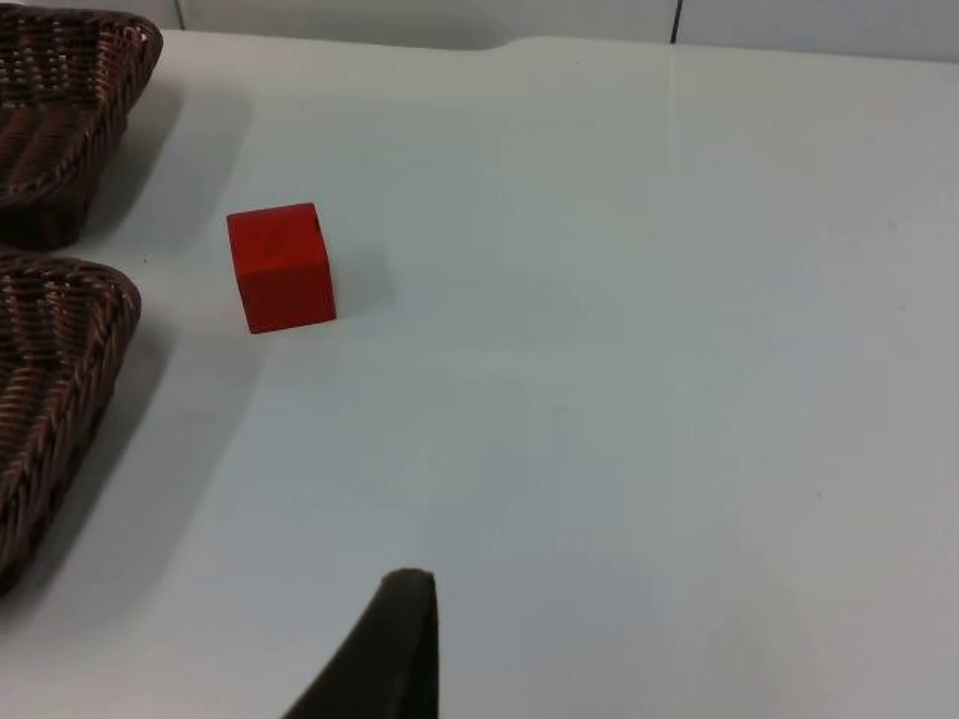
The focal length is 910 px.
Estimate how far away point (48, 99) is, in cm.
62.9
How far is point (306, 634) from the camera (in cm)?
40.2
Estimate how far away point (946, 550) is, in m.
0.432
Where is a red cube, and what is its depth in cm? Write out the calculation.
Position in the image: (280, 262)
Endpoints: (271, 209), (292, 325)
Apparent size = √((292 − 271)² + (325 − 209)²) = 118 px
True size ≈ 6.6 cm
Distance from the camera = focal length × true size ÷ apparent size = 910 × 6.6 ÷ 118 = 50.9 cm
